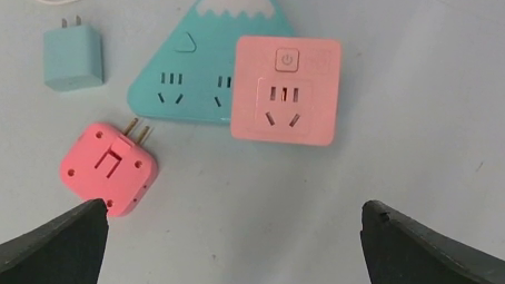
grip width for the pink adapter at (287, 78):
2.3 inches.
